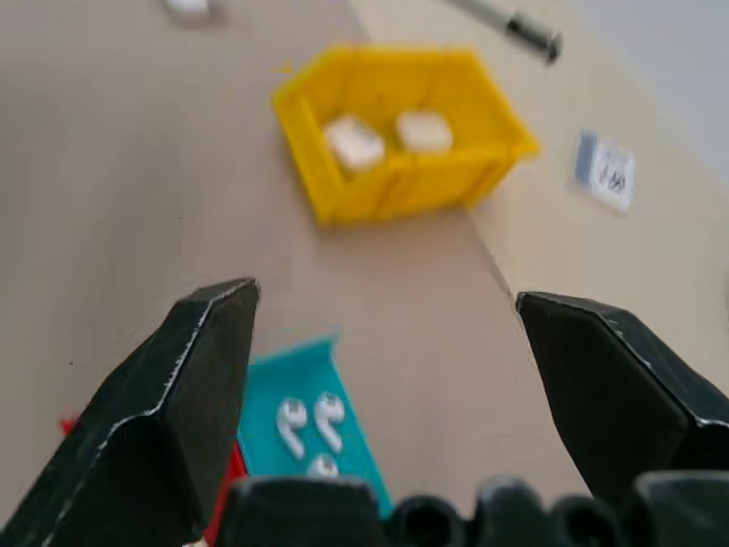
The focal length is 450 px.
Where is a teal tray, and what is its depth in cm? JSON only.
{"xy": [259, 439], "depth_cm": 24.0}
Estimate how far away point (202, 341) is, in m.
0.067
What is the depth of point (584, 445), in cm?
7.6
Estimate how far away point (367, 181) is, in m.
0.283
